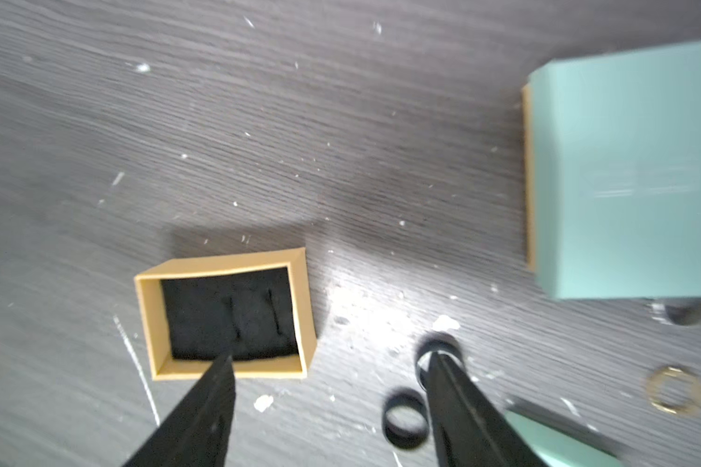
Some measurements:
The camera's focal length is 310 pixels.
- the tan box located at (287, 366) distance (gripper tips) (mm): 56
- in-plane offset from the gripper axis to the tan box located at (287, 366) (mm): 25 left / 41 down
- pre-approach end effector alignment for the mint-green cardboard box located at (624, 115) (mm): 93 right / 62 up
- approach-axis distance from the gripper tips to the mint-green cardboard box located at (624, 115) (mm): 41
